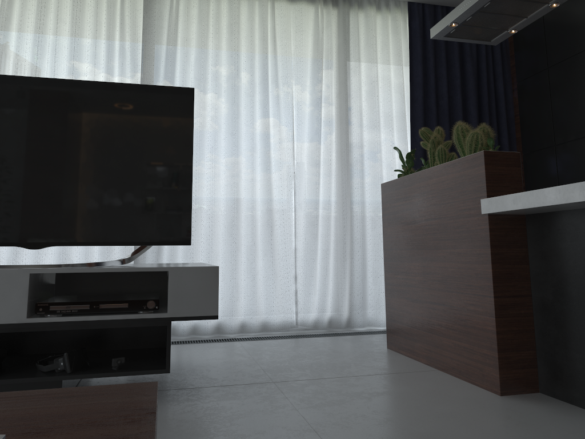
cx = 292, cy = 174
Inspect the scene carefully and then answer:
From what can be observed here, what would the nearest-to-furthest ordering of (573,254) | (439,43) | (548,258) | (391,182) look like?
(573,254)
(548,258)
(391,182)
(439,43)

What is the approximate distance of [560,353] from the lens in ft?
6.20

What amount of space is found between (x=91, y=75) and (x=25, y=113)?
4.95 feet

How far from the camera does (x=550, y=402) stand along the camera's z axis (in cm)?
186

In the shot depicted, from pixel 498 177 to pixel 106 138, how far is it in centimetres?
165

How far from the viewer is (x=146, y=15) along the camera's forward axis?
363cm

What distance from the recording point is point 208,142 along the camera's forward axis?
3619 mm

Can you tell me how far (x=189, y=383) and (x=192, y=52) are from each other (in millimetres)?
2378

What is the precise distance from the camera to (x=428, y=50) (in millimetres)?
4080

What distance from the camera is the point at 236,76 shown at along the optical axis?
3669 millimetres

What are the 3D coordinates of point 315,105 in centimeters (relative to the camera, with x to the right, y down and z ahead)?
(17, -52, 381)

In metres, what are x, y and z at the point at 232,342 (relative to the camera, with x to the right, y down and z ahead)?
(-0.38, 1.06, 3.19)

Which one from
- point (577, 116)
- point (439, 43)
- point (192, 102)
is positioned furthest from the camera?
point (439, 43)

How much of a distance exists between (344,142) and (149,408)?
3.23 metres

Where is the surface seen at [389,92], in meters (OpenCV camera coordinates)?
(0.77, -0.64, 3.99)

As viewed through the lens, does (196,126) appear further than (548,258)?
Yes

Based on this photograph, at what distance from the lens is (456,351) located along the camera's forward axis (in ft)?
7.35

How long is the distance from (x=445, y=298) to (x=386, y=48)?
2.34m

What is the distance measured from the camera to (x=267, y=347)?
9.79 feet

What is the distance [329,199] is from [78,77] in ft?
6.42

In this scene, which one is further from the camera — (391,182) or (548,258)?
(391,182)

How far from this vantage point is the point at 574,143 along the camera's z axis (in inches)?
141

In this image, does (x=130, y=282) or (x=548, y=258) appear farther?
(x=130, y=282)
